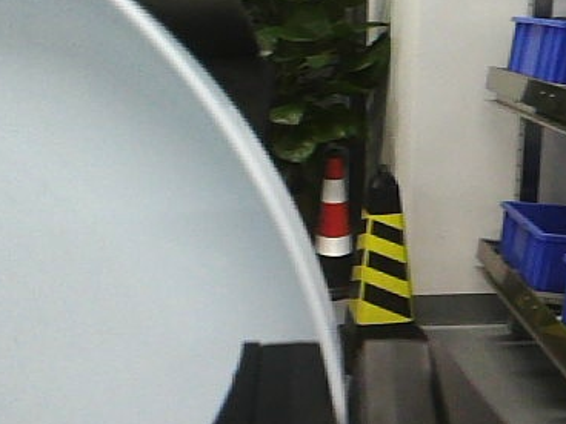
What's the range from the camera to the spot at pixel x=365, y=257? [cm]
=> 227.6 cm
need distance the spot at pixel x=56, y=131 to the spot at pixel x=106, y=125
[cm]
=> 1.1 cm
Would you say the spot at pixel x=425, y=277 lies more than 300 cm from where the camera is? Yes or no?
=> no
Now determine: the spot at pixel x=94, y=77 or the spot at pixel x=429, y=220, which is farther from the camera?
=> the spot at pixel x=429, y=220
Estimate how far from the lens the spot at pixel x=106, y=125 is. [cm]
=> 13.8 cm
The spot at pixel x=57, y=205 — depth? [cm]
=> 14.3 cm
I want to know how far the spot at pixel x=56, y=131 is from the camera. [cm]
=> 14.2 cm
